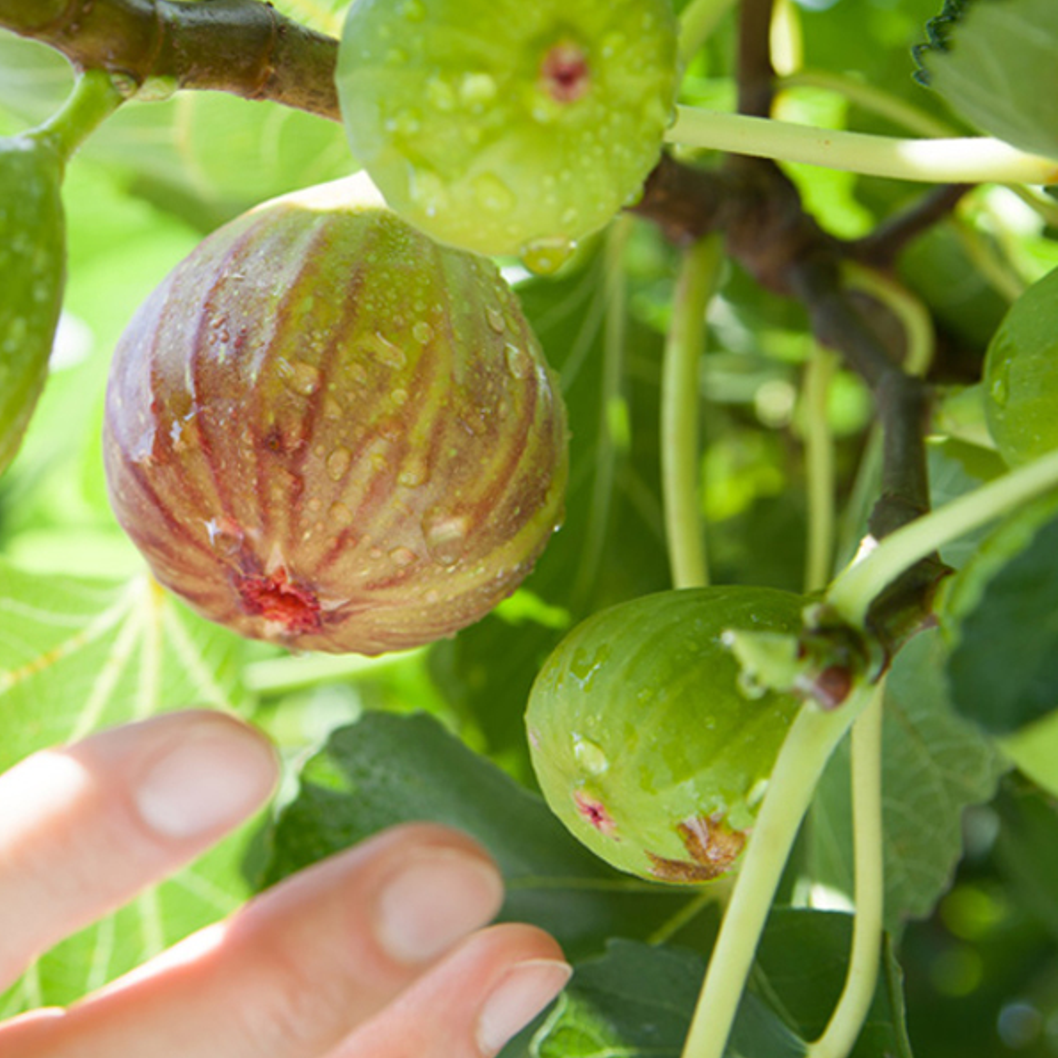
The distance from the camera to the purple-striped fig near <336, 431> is 24.4 cm.
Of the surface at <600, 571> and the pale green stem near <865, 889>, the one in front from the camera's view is the pale green stem near <865, 889>.
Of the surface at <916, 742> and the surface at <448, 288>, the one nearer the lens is the surface at <448, 288>.
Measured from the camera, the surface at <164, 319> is 25.4 cm away.
